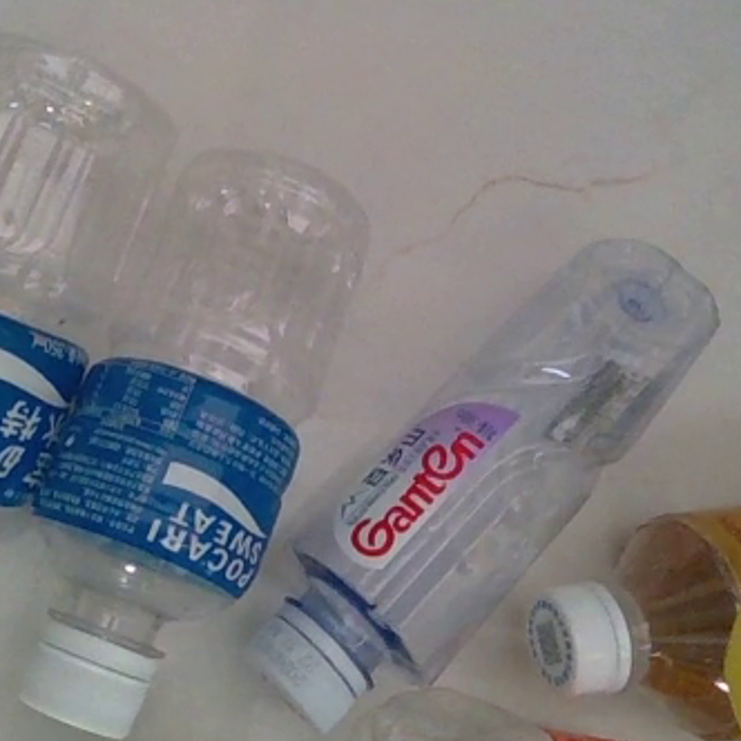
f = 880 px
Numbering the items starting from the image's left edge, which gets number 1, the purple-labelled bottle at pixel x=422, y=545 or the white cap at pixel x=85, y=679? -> the white cap
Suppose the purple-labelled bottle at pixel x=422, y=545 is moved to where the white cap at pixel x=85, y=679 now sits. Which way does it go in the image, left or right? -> left
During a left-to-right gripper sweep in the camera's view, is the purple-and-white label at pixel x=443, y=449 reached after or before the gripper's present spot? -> after
